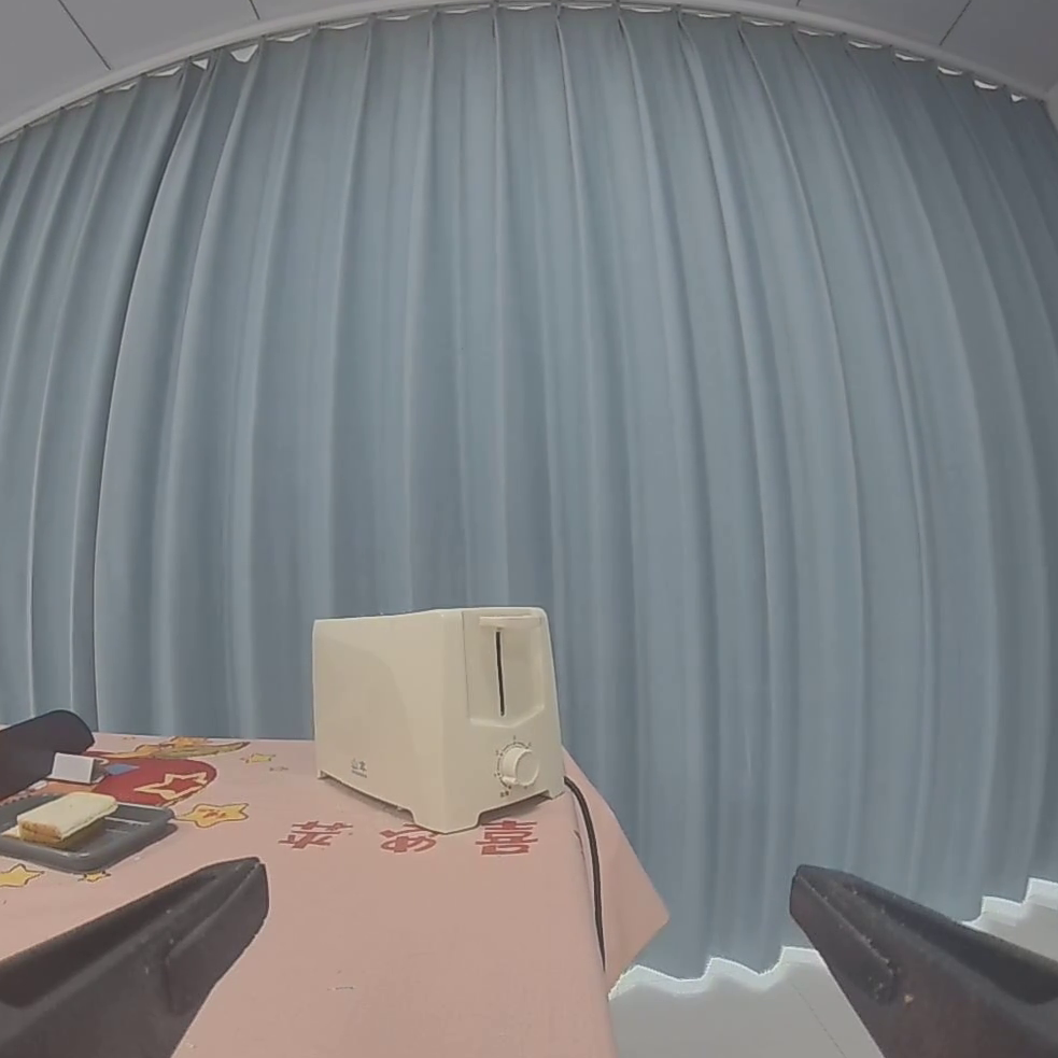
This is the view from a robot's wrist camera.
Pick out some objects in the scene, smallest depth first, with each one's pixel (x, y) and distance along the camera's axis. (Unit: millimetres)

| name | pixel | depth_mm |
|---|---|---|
| bread slice | [64, 820] | 302 |
| cream toaster | [447, 719] | 388 |

